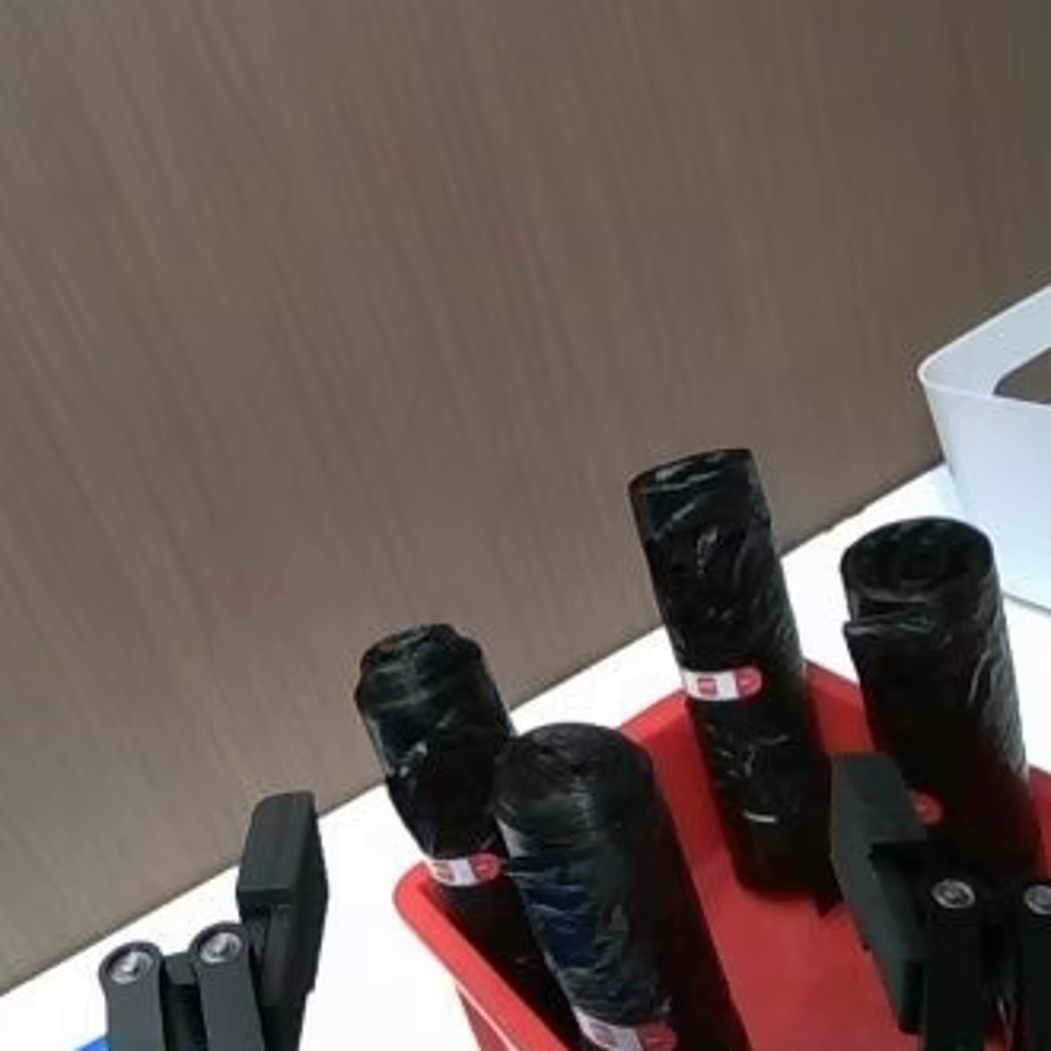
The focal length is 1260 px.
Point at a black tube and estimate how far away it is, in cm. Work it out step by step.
Pixel: (600, 867)
Opposite edges: (537, 939), (693, 884)
Span in pixels = sqrt((693 - 537)**2 + (939 - 884)**2) = 165 px
True span ~ 4.1 cm
Depth = focal length * true span / span in pixels = 1260 * 4.1 / 165 = 31.3 cm
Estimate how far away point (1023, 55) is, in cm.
71.7
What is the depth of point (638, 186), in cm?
61.8
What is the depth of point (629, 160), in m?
0.61
